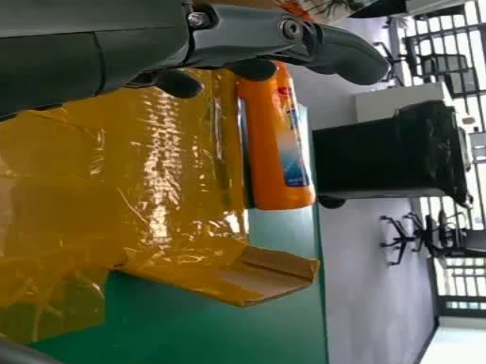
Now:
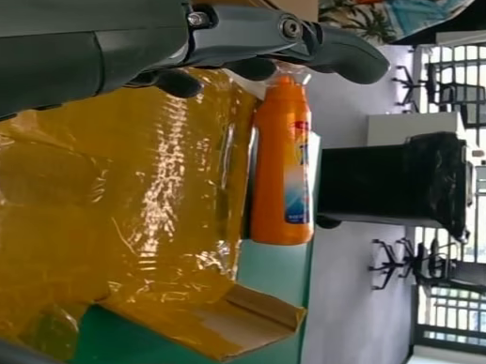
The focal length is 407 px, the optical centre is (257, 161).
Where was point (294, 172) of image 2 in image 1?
[286, 137]
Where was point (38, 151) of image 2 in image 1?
[34, 125]
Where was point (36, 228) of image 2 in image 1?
[45, 197]
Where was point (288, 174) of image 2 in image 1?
[280, 140]
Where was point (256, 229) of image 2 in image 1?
[258, 196]
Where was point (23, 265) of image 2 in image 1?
[38, 232]
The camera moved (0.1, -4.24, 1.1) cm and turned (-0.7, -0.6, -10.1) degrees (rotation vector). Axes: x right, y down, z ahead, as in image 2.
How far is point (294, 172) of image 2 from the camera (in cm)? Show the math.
Match in image 1: (286, 137)
Lens distortion: small
With the camera's turn undone = (286, 137) rotated by (0.7, 0.6, 10.1) degrees = (294, 138)
Disparity in y = 138 - 172 = -34 px
Pixels from centre = 138 - 161 = -23 px
Depth = (focal length × move down - pixels from centre × move ahead) / disparity = (407 × (-4.24) - (-23) × 1.1) / (-34) = (-1725.68 - (-25.3)) / (-34) = -1700.38 / (-34) = 50.0 cm
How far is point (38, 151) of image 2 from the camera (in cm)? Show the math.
Match in image 1: (34, 125)
Lens distortion: small
With the camera's turn undone = (34, 125) rotated by (0.7, 0.6, 10.1) degrees = (49, 82)
Disparity in y = 82 - 151 = -69 px
Pixels from centre = 82 - 161 = -79 px
Depth = (focal length × move down - pixels from centre × move ahead) / disparity = (407 × (-4.24) - (-79) × 1.1) / (-69) = (-1725.68 - (-86.9)) / (-69) = -1638.78 / (-69) = 23.8 cm
